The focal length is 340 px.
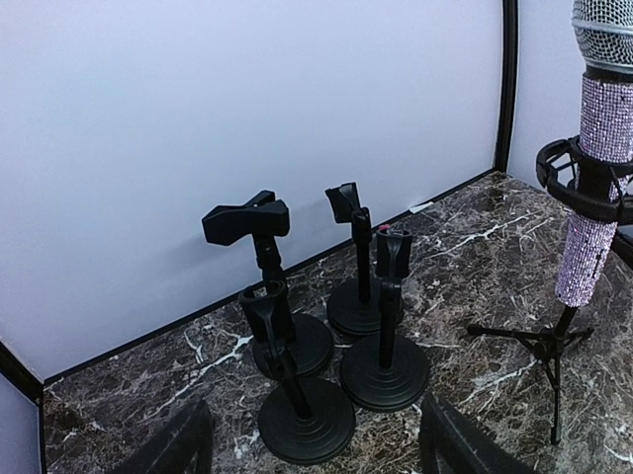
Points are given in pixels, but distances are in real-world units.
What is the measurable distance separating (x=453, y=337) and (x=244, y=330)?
298mm

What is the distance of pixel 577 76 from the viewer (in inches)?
21.33

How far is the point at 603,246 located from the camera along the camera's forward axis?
19.4 cm

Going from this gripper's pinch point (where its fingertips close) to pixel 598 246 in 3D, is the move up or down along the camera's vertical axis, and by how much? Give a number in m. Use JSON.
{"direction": "up", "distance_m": 0.048}

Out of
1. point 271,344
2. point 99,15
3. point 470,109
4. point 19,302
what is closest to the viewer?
point 271,344

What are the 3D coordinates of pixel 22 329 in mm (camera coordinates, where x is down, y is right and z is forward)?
(142, -448, 387)

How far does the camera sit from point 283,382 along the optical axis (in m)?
0.281

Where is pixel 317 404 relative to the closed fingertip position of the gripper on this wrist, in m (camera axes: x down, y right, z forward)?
(0.134, 0.008, 0.262)

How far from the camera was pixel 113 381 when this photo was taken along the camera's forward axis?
1.376 ft

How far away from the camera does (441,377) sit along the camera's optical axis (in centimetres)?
37.6

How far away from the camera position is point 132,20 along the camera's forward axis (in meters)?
0.308

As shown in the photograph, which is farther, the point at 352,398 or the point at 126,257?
the point at 126,257

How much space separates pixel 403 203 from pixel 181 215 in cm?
44.8

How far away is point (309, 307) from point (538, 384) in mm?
346

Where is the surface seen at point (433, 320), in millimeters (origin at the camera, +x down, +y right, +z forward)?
(116, 178, 451)

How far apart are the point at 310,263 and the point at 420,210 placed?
10.53 inches

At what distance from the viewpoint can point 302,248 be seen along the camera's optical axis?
60.4cm

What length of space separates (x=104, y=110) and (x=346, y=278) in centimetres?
43.4

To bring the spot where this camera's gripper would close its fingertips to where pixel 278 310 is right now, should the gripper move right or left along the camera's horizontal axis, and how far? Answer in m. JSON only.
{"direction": "left", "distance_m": 0.027}

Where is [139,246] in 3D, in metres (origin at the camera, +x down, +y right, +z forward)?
(0.011, -0.241, 0.447)

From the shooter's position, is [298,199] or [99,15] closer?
[99,15]

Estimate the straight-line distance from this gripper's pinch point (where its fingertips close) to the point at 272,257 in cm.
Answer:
25.5

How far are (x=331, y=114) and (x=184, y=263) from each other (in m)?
0.326

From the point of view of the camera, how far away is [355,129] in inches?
21.61

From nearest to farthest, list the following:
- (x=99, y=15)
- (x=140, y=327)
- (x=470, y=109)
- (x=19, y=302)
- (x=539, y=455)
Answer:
(x=539, y=455), (x=99, y=15), (x=19, y=302), (x=140, y=327), (x=470, y=109)

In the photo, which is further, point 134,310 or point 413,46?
point 413,46

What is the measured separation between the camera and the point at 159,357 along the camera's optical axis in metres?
0.452
